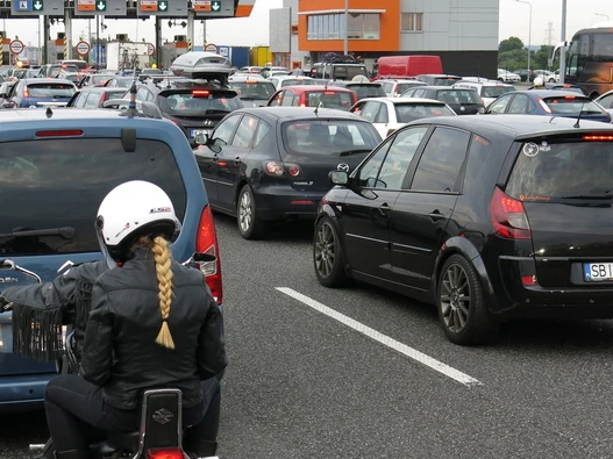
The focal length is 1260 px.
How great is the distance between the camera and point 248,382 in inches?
302

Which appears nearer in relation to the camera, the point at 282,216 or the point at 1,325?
the point at 1,325

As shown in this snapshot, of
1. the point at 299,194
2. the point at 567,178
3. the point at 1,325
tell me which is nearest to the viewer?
the point at 1,325

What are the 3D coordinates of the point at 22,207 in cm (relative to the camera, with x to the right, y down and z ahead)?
(-136, -11, 595)

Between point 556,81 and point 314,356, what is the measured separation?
5359 cm

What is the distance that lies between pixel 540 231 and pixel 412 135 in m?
2.06

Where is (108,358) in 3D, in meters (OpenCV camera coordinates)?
(-0.62, 0.41, 3.93)

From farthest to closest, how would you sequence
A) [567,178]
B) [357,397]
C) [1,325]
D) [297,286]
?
1. [297,286]
2. [567,178]
3. [357,397]
4. [1,325]

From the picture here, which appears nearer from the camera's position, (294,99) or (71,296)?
(71,296)

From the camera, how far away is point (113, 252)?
3.97 meters

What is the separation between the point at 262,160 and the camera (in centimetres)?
1470

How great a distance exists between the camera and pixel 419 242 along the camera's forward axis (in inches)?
379

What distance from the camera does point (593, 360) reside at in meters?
8.63

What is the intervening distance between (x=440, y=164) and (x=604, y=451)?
3588 mm

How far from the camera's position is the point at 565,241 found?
850 centimetres

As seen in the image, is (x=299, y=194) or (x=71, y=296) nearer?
(x=71, y=296)

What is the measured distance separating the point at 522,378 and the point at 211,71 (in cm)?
3453

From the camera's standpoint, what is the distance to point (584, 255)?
8506 millimetres

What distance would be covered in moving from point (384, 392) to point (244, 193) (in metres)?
7.63

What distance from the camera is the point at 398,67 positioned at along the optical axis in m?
69.3

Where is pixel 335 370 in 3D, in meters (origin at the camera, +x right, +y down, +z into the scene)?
(0.18, 0.90, 8.07)

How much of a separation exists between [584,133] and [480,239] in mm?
1040

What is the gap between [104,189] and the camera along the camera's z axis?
6048mm
